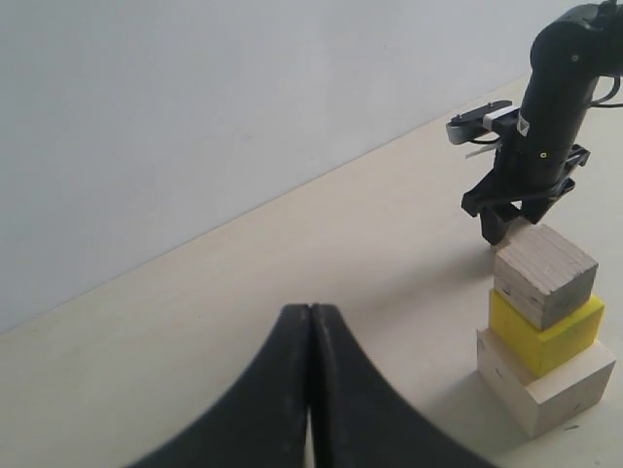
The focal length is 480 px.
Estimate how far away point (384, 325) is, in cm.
56.6
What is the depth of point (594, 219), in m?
0.595
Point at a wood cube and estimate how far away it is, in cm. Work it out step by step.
Pixel: (543, 273)
Edge pixels: (512, 241), (578, 308)
Apparent span = √((578 - 512)² + (308 - 241)²) = 94 px
Real span ≈ 6.9 cm
Distance from the camera = focal length · real span / apparent span = 480 · 6.9 / 94 = 35.2 cm
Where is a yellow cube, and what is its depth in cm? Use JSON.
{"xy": [548, 348], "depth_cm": 37.6}
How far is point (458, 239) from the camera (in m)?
0.627
